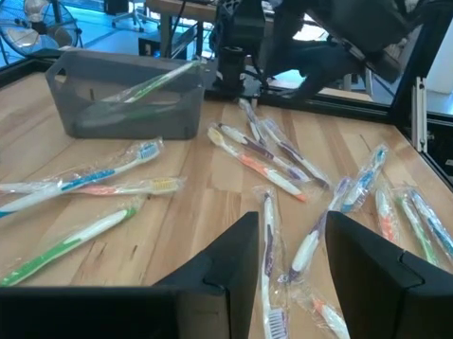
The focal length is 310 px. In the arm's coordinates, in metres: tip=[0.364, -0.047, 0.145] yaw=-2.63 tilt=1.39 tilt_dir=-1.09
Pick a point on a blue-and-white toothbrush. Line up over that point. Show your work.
Blue-and-white toothbrush: pixel (148, 152)
Where the gripper would land: below the picture
Offset right in the picture ≈ -0.146 m
Offset up in the picture ≈ 0.262 m
Picture right, in the arm's axes = (cos(yaw), sin(yaw)) = (cos(-2.63), sin(-2.63)) = (-0.872, -0.490)
Picture up, in the arm's axes = (-sin(yaw), cos(yaw)) = (0.490, -0.872)
Move = offset right · picture right + offset up · picture up = -0.146 · (-0.872, -0.490) + 0.262 · (0.490, -0.872) = (0.256, -0.157) m
Target = tip + move = (0.364, -0.047) + (0.256, -0.157) = (0.620, -0.204) m
Length of the move = √(0.256² + (-0.157)²) = 0.300 m
Lined up before moving (within 0.02 m)? 0.300 ≥ 0.02, so no
